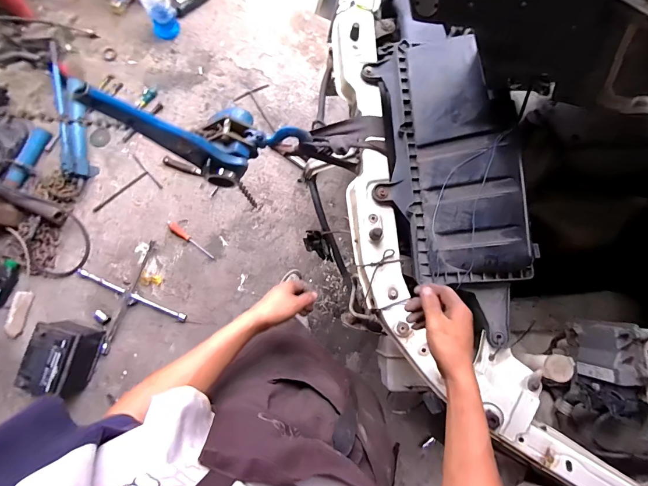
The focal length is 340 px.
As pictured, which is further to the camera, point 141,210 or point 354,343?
point 141,210

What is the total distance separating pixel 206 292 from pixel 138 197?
0.590 m

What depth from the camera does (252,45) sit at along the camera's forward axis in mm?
1796

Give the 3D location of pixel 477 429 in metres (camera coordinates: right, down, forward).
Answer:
(0.183, 0.223, 0.401)

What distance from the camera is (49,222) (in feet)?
5.102

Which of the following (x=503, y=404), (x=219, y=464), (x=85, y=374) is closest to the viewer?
(x=219, y=464)

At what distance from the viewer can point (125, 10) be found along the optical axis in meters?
1.857

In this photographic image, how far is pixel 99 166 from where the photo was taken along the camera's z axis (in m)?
1.664

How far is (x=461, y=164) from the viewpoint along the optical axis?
0.598m

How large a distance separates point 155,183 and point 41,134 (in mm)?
673

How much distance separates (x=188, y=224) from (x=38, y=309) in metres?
0.758

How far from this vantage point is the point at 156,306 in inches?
59.29

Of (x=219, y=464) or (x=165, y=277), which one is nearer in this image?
(x=219, y=464)

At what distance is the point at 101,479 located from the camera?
0.709ft

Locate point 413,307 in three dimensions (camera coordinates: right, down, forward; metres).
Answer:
(0.138, 0.099, 0.516)

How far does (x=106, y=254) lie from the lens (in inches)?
61.43

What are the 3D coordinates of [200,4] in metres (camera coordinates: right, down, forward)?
(-0.667, -1.288, 1.830)

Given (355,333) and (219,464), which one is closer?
(219,464)

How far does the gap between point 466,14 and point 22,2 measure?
8.427ft

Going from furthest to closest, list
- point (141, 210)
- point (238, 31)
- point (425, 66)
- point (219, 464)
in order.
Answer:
point (238, 31) → point (141, 210) → point (425, 66) → point (219, 464)

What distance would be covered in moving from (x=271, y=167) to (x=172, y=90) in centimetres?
68.2

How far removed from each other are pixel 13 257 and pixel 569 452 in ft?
6.909

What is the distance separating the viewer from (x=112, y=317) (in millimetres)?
1489
